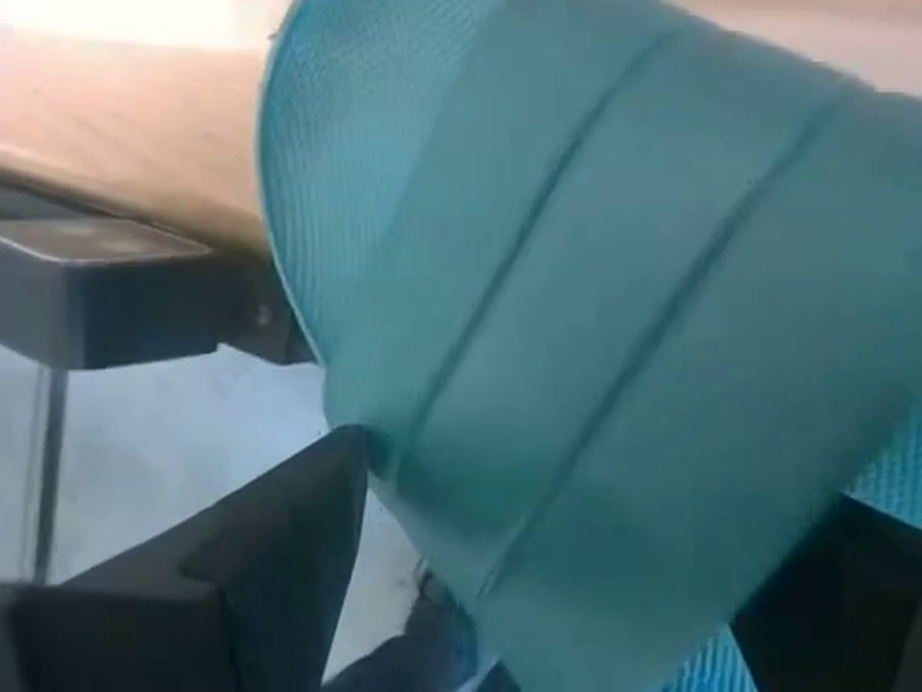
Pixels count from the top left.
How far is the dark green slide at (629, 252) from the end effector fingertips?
Approximately 4.4 centimeters.
